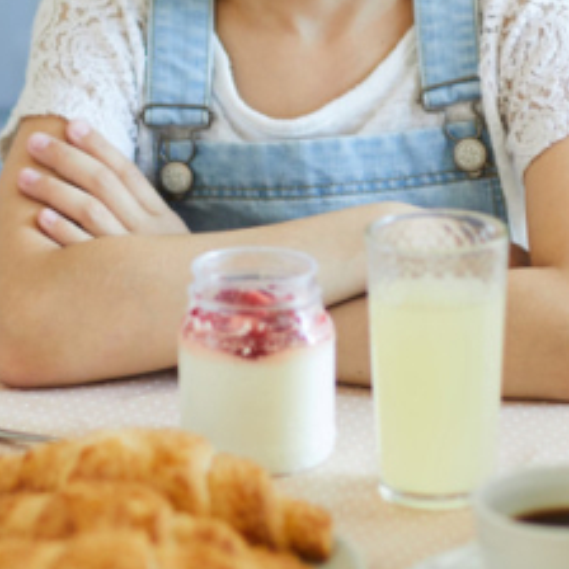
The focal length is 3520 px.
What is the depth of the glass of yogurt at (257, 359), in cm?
174.5
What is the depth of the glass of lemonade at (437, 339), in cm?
171.6
